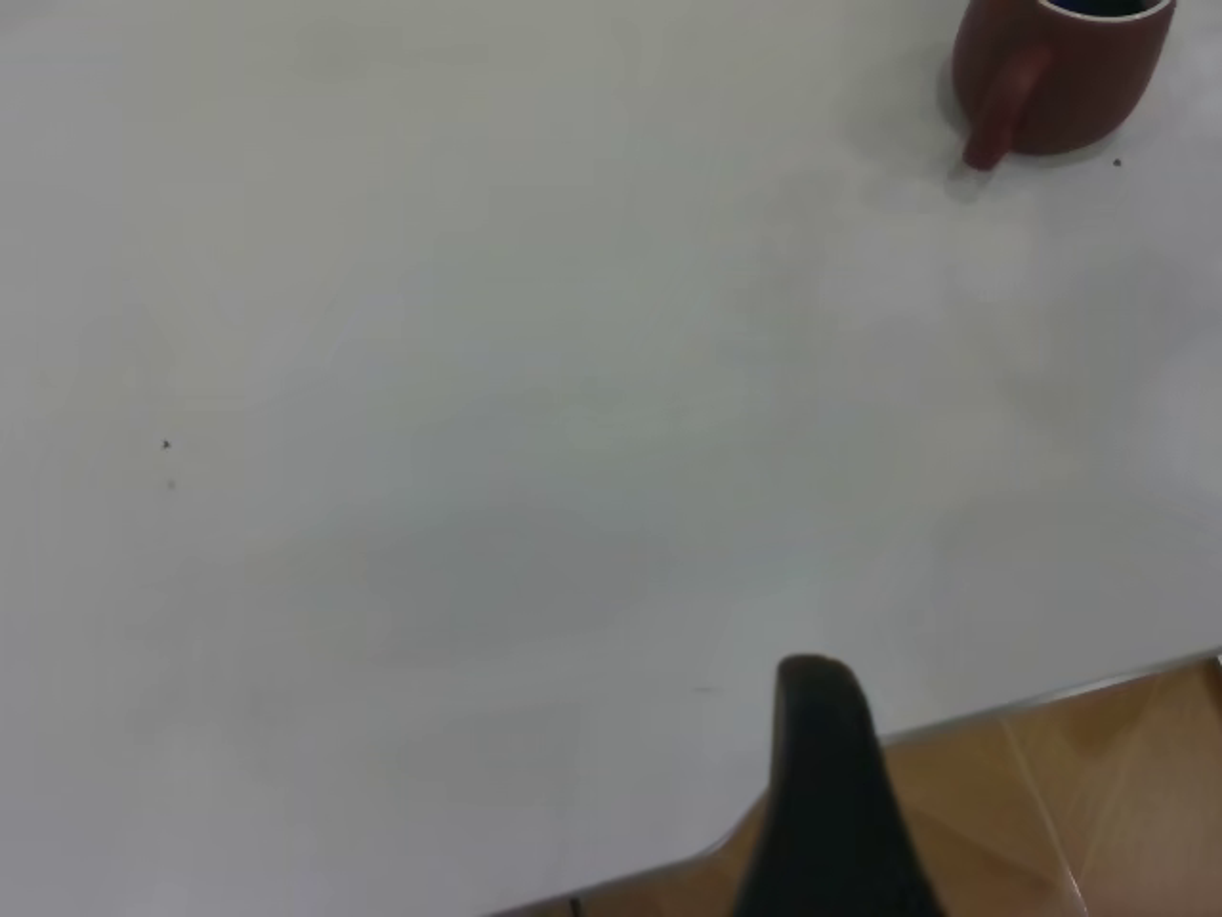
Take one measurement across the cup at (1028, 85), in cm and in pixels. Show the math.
Physical size ≈ 9.1 cm
Edge pixels: (951, 85), (1146, 85)
Size in the image = 1146 - 951 = 195 px
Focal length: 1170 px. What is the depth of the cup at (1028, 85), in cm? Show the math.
Distance = focal length * physical size / size in the image = 1170 * 9.1 / 195 = 54.6 cm
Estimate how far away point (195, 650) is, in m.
0.495
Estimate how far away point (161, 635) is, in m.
0.498
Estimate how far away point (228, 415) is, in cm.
54.4
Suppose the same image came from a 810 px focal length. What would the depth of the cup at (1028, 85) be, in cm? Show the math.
Distance = focal length * physical size / size in the image = 810 * 9.1 / 195 = 37.8 cm
